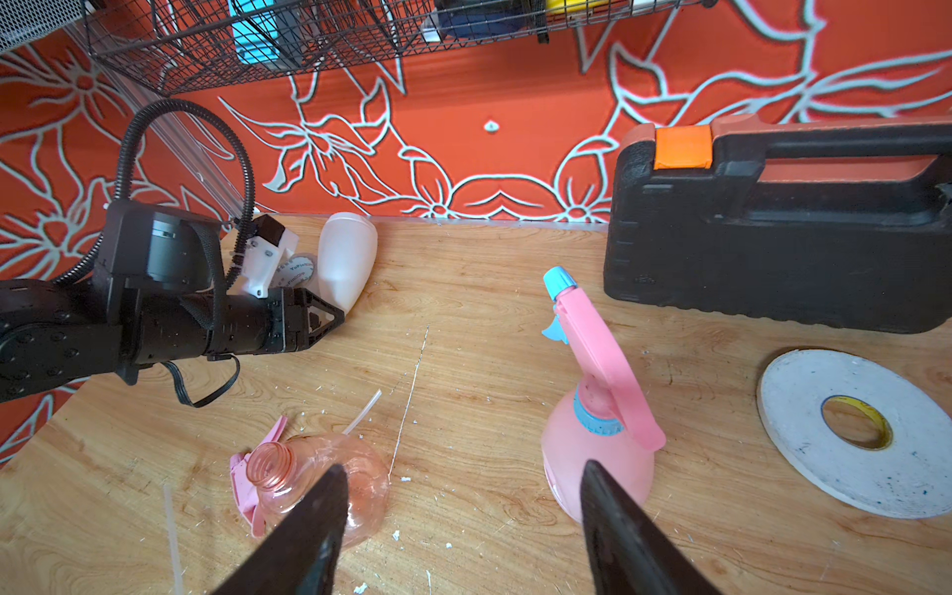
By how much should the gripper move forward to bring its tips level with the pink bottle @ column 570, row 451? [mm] 89
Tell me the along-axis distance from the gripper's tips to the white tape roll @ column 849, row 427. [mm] 138
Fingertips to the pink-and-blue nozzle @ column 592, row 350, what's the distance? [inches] 3.7
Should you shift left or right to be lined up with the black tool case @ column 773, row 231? right
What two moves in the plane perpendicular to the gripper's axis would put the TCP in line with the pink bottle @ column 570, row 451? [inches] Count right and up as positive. (2.7, -3.8)
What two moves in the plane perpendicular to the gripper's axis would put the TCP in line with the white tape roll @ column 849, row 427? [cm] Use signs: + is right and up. (31.4, -12.9)
